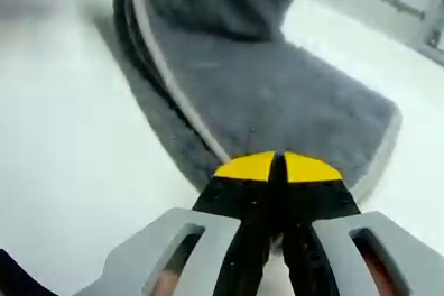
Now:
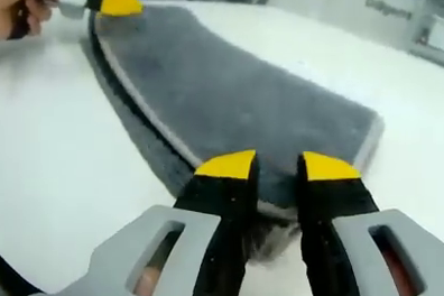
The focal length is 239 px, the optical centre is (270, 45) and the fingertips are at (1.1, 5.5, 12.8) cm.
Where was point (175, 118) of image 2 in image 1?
[191, 83]
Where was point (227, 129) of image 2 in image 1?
[246, 106]
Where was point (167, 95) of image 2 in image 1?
[184, 58]
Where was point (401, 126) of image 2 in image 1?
[415, 122]
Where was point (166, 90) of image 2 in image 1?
[184, 52]
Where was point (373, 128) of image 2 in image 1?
[393, 119]
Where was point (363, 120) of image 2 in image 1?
[384, 110]
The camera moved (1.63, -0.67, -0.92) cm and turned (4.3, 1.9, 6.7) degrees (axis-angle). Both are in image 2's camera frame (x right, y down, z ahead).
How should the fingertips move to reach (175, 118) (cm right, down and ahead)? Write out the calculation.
Match in image 1: (191, 83)
Lens distortion: too large to triangulate
Estimated depth ≈ 14.1 cm
Right of the camera ≈ -6.1 cm
Down from the camera ≈ 4.7 cm
From the fingertips = (right, down, depth) − fingertips = (-6.1, 4.7, 14.1) − (1.1, 5.5, 12.8) = (-7.2, -0.8, 1.3) cm
If I closed now, would that point be between the fingertips? no
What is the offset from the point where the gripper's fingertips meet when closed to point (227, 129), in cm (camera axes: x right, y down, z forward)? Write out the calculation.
Match in image 1: (246, 106)
Lens distortion: too large to triangulate
Estimated depth ≈ 13.6 cm
Right of the camera ≈ -2.6 cm
Down from the camera ≈ 5.1 cm
From the fingertips = (right, down, depth) − fingertips = (-2.6, 5.1, 13.6) − (1.1, 5.5, 12.8) = (-3.7, -0.4, 0.8) cm
If I closed now, would that point be between the fingertips? maybe
